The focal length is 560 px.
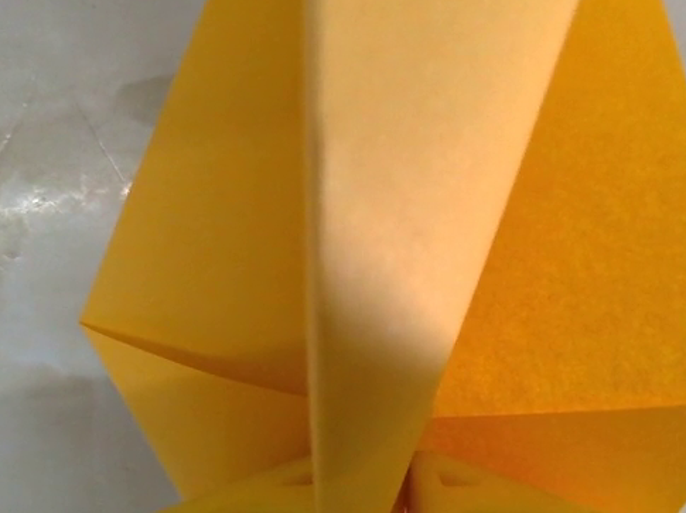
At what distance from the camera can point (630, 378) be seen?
0.069m

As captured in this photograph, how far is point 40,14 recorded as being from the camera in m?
0.078

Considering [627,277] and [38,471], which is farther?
[38,471]

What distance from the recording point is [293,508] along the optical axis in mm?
70

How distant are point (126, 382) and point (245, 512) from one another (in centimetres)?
2.7

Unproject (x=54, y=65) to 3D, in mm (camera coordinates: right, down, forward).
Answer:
(-40, -26, 80)

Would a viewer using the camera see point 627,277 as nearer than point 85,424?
Yes

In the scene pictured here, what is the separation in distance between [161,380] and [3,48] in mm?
50

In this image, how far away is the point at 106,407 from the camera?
0.299 feet

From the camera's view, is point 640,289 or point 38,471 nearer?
point 640,289

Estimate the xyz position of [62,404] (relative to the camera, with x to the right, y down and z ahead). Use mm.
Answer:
(-45, 24, 90)

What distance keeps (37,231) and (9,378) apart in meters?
0.024

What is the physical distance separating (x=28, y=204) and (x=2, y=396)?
1.23 inches

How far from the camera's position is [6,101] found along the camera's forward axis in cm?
8.0

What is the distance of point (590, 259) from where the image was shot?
72mm

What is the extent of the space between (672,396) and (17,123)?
96mm

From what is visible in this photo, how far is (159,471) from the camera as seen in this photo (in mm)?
95

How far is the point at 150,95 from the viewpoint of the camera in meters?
0.082

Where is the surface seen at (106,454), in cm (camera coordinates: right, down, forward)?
(-3.9, 3.3, 9.3)

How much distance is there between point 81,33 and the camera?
7.9cm
